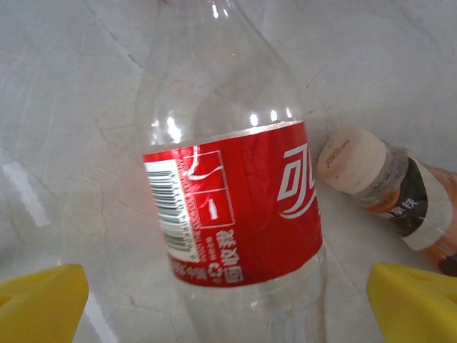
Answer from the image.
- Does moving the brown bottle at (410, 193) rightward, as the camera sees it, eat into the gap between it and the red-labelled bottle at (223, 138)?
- no
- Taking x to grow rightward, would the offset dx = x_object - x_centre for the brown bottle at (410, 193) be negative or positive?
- positive
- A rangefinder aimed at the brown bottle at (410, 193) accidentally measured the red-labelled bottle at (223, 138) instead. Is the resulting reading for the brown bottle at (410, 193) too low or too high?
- too low
